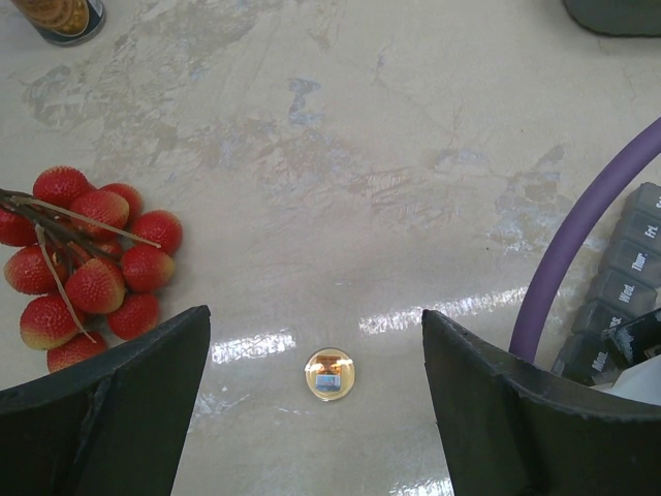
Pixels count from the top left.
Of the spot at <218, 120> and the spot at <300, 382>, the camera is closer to the spot at <300, 382>.
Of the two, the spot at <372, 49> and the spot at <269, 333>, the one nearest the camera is the spot at <269, 333>.
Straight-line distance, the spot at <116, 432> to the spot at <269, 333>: 9.4 in.
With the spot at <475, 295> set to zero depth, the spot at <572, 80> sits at 2.4 in.
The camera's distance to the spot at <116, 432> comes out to 3.3 in.
